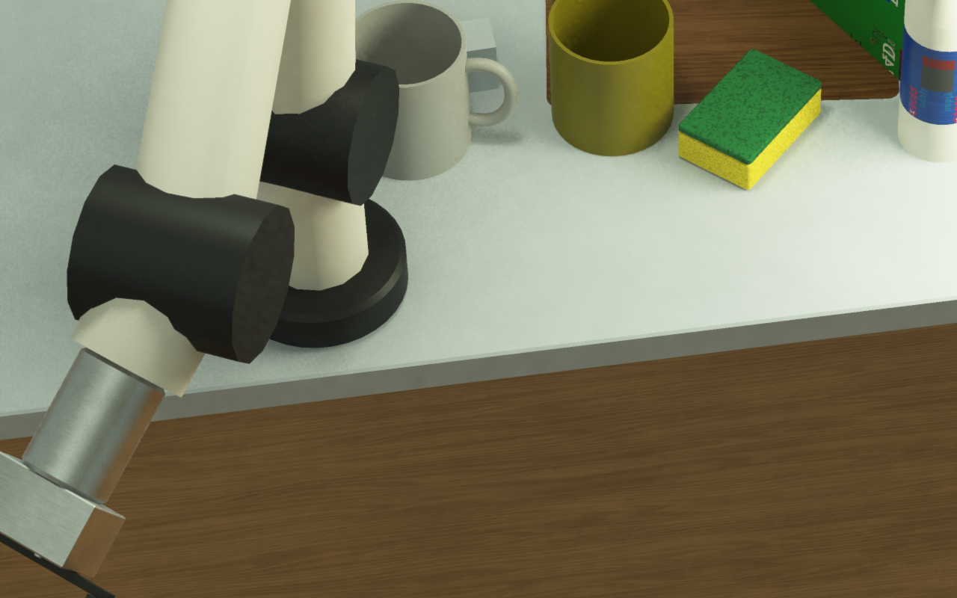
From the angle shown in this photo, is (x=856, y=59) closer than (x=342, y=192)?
No

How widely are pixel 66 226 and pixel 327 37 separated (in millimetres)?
348

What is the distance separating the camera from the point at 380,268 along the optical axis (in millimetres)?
2759

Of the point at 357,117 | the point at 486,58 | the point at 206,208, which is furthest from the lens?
the point at 486,58

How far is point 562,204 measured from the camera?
111.81 inches

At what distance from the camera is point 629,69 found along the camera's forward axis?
2.802m

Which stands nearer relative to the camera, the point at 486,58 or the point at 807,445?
the point at 486,58

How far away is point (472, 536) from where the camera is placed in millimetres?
3640

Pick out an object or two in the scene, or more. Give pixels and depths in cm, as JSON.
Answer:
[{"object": "mug", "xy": [428, 84], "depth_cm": 279.1}]

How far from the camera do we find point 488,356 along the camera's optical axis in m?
2.750

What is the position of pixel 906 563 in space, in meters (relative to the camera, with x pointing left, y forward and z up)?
(-0.394, 3.599, -0.244)

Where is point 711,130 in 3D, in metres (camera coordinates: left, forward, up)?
(-0.169, 2.836, 0.122)

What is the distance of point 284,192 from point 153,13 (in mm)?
363

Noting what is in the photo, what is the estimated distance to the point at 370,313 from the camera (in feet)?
9.011

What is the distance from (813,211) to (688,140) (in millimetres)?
105

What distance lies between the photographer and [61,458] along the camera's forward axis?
7.535 feet

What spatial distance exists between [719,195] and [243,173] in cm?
60.7

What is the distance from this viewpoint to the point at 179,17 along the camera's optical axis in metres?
2.338
